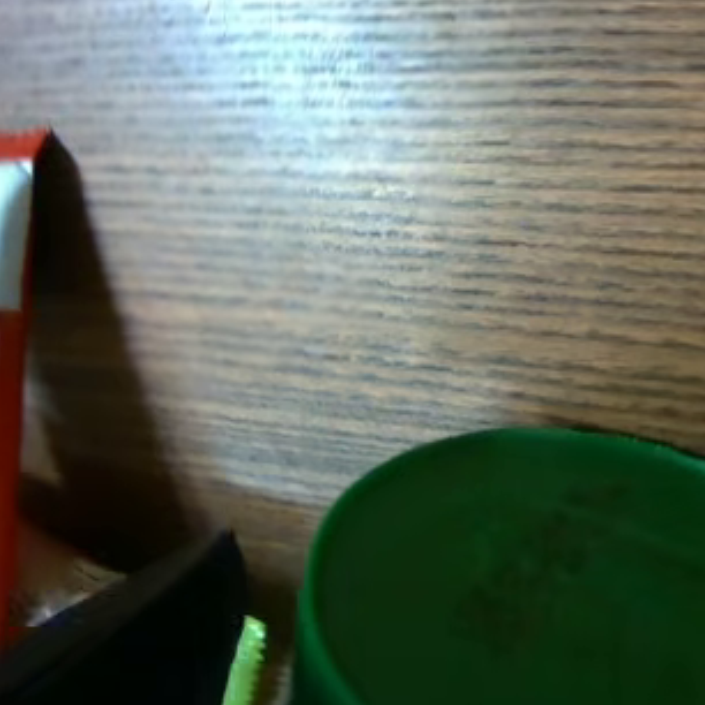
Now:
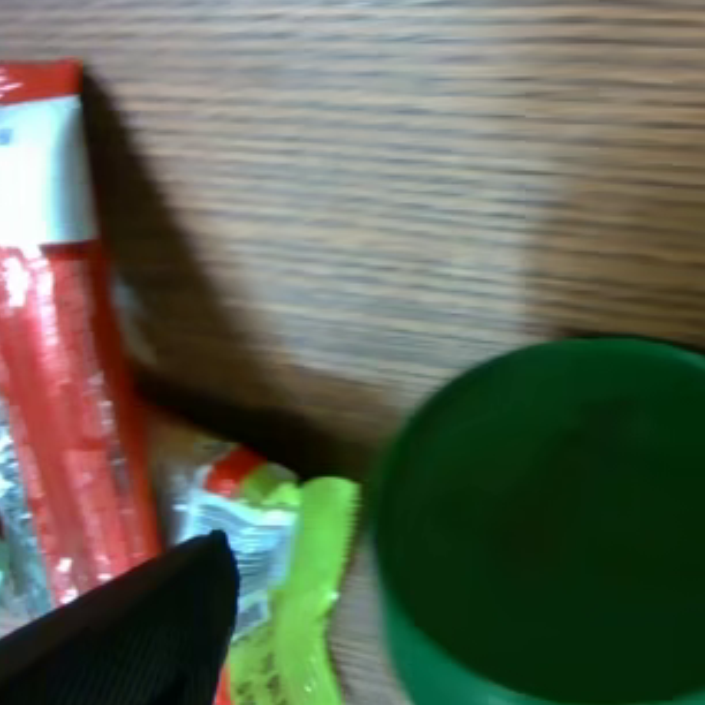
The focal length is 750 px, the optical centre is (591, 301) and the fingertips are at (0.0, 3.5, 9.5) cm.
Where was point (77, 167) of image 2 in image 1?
[15, 229]
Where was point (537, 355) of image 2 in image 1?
[509, 438]
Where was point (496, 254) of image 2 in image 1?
[456, 337]
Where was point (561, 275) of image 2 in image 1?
[526, 361]
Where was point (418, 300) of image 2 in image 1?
[364, 395]
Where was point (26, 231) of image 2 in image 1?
out of view
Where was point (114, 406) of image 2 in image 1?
out of view
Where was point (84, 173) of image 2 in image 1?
[21, 238]
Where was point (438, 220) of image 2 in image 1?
[396, 298]
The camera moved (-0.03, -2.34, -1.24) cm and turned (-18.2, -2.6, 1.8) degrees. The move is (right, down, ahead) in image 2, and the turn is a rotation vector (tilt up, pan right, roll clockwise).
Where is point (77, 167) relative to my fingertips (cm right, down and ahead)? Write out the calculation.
Same point in image 1: (15, 229)
Lens distortion: small
With the camera's turn undone = (15, 229) rotated by (18.2, 2.6, -1.8) degrees = (18, -1)
Parallax in y = -1 - 167 = -168 px
Pixels from centre = -1 - 301 = -302 px
Depth = (focal length * move down - pixels from centre * move ahead) / parallax = (750 * (-2.34) - (-302) * (-1.24)) / (-168) = (-1755 - 374.48) / (-168) = -2129.48 / (-168) = 12.7 cm
Right of the camera = (x - centre x) * depth / focal length = (77 - 591) * 12.7 / 750 = -8.7 cm
Down from the camera = (y - centre y) * depth / focal length = (167 - 301) * 12.7 / 750 = -2.3 cm
Offset = (right, down, depth) - fingertips = (-8.7, -2.3, 12.7) - (0.0, 3.5, 9.5) = (-8.7, -5.8, 3.2) cm
If I closed now, would that point be between the fingertips? no
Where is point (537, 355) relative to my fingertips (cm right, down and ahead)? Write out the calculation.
Same point in image 1: (509, 438)
Lens distortion: small
With the camera's turn undone = (509, 438) rotated by (18.2, 2.6, -1.8) degrees = (545, 200)
Parallax in y = 200 - 355 = -155 px
Pixels from centre = 200 - 301 = -101 px
Depth = (focal length * move down - pixels from centre * move ahead) / parallax = (750 * (-2.34) - (-101) * (-1.24)) / (-155) = (-1755 - 125.24) / (-155) = -1880.24 / (-155) = 12.1 cm
Right of the camera = (x - centre x) * depth / focal length = (537 - 591) * 12.1 / 750 = -0.9 cm
Down from the camera = (y - centre y) * depth / focal length = (355 - 301) * 12.1 / 750 = 0.9 cm
Offset = (right, down, depth) - fingertips = (-0.9, 0.9, 12.1) - (0.0, 3.5, 9.5) = (-0.9, -2.6, 2.6) cm
If I closed now, would that point be between the fingertips? no
